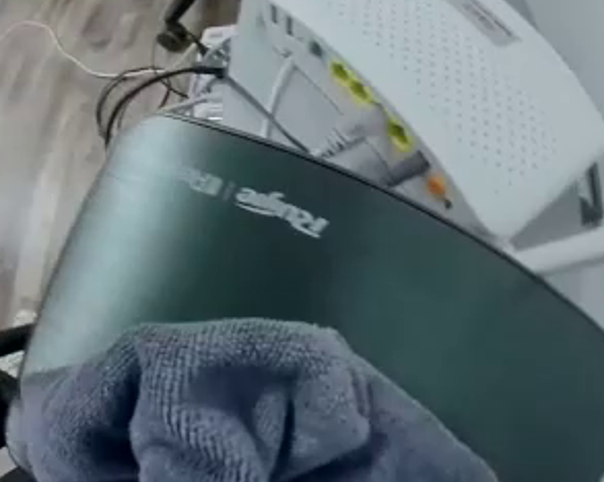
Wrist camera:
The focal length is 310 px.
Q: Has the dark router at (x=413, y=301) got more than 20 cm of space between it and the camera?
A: No.
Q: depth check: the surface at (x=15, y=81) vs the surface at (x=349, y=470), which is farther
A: The surface at (x=15, y=81).
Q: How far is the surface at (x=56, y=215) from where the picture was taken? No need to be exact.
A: 60 cm.
